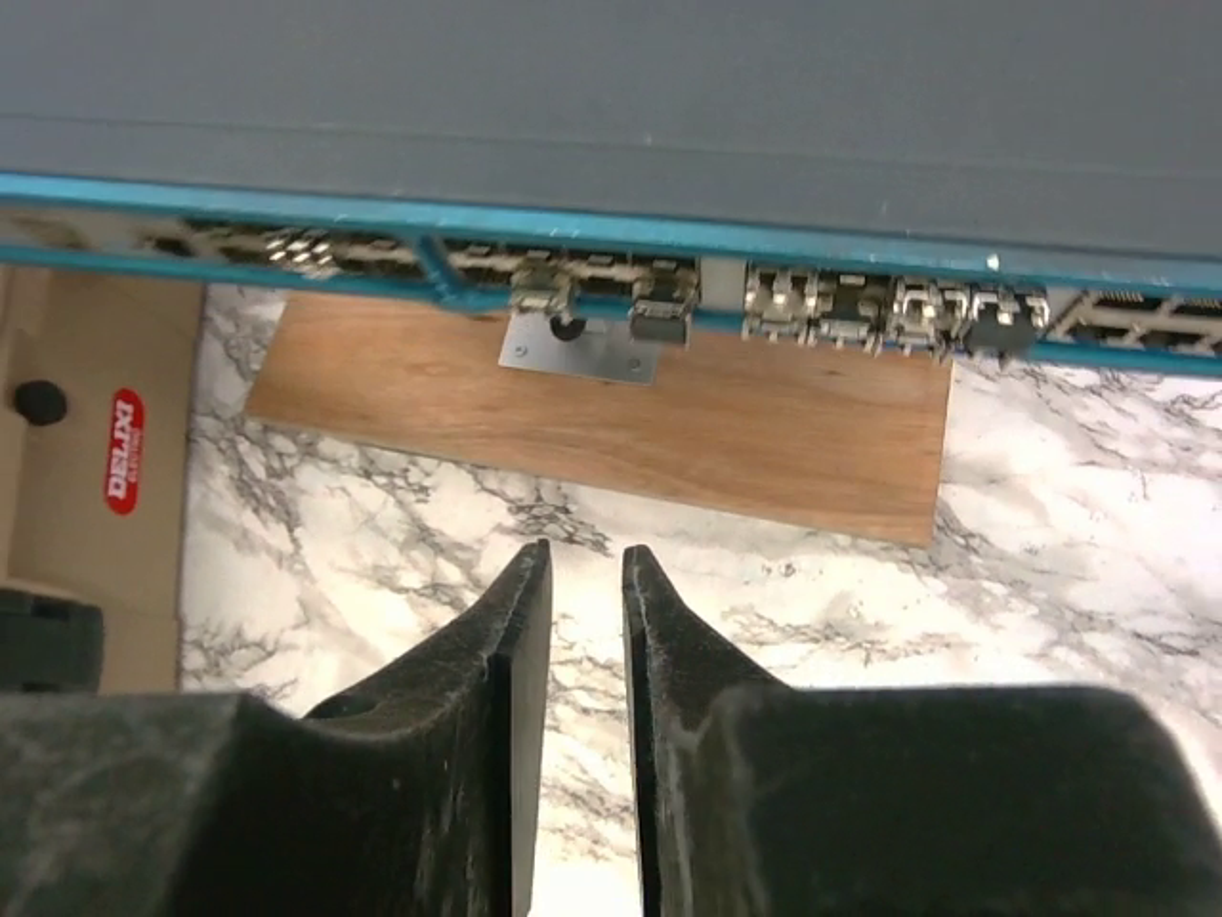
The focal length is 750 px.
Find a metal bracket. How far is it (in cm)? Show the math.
Pixel: (604, 354)
Endpoints: (504, 337), (657, 357)
Span in pixels = √((657 − 504)² + (357 − 337)²) = 154 px
Physical span ≈ 10.0 cm
Distance from the camera = focal length × physical span / span in pixels = 750 × 10.0 / 154 = 48.7 cm
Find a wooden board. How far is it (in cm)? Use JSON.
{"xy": [821, 438], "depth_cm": 42.9}
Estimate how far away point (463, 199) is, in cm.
15.0
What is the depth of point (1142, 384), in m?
0.42
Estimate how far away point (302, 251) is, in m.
0.17
